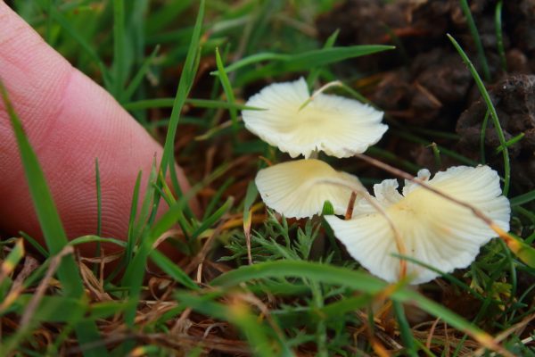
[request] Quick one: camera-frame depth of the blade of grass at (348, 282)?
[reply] ~7.7 cm
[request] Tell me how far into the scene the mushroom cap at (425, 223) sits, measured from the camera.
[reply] ~8.6 cm
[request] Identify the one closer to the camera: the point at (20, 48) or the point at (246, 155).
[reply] the point at (20, 48)
